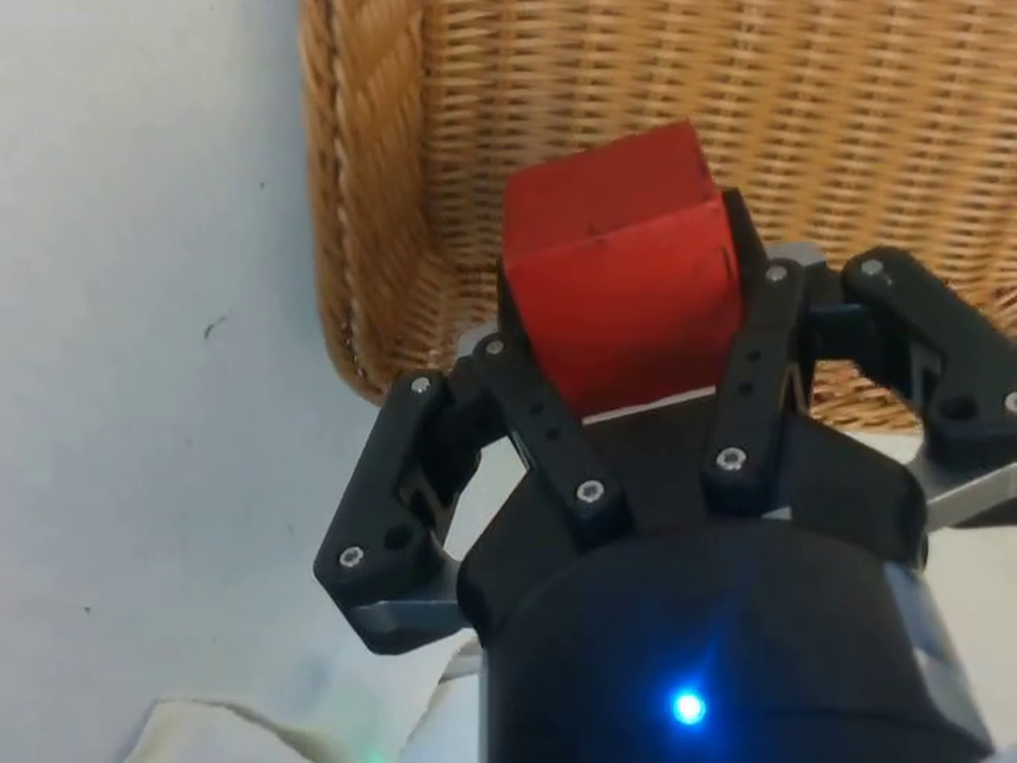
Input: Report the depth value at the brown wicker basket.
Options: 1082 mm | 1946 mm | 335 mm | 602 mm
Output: 335 mm
